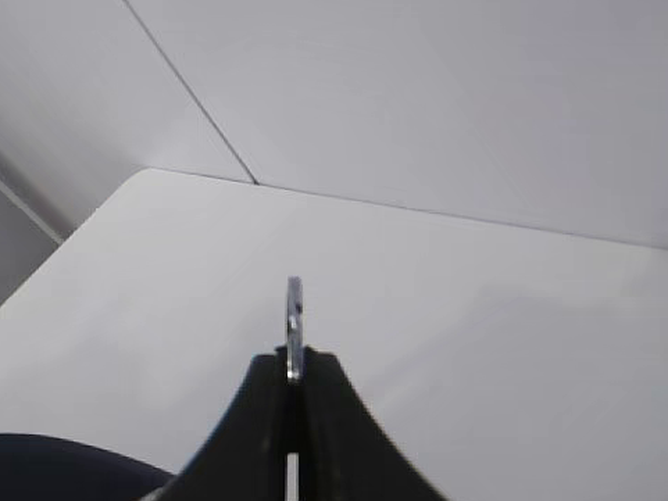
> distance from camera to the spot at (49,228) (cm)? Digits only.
127.9
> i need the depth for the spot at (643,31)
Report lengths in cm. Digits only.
27.2
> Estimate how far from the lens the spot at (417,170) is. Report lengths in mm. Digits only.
437
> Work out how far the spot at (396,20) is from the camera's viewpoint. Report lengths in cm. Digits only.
34.3
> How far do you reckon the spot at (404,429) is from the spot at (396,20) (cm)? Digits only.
20.8
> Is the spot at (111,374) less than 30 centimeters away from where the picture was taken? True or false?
false
